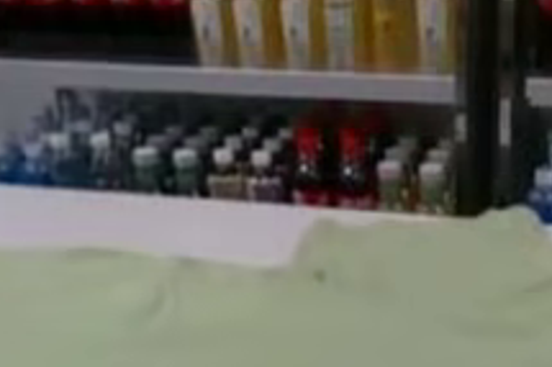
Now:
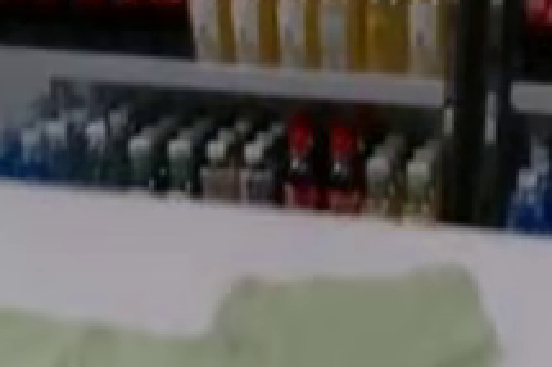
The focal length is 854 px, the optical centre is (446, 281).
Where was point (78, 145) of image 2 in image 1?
[82, 155]
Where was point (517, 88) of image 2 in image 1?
[532, 82]
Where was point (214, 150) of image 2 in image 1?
[221, 156]
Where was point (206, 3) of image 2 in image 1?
[208, 4]
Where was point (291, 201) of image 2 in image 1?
[301, 204]
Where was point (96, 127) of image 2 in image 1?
[100, 137]
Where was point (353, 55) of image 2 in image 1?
[360, 52]
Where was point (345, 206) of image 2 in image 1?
[358, 207]
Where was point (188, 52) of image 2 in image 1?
[192, 55]
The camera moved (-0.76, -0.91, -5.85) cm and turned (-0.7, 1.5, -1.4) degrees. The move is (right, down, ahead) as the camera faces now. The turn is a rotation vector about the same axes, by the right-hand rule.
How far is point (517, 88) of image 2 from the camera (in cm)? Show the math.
In image 1: (532, 82)
Lens distortion: small
Without the rotation = (532, 82) rotated by (0.7, -1.5, 1.4) degrees = (515, 73)
Disparity in y = 73 - 88 = -15 px
Pixels from centre = 73 - 281 = -208 px
Depth = (focal length * move down - pixels from centre * move ahead) / disparity = (854 * (-0.91) - (-208) * (-5.85)) / (-15) = (-777.14 - 1216.8) / (-15) = -1993.94 / (-15) = 132.9 cm
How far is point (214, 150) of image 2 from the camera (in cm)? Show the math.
In image 1: (221, 156)
Lens distortion: small
Without the rotation = (221, 156) rotated by (0.7, -1.5, 1.4) degrees = (200, 139)
Disparity in x = 200 - 214 = -14 px
Pixels from centre = 200 - 446 = -246 px
Depth = (focal length * move right - pixels from centre * move ahead) / disparity = (854 * (-0.76) - (-246) * (-5.85)) / (-14) = (-649.04 - 1439.1) / (-14) = -2088.14 / (-14) = 149.2 cm
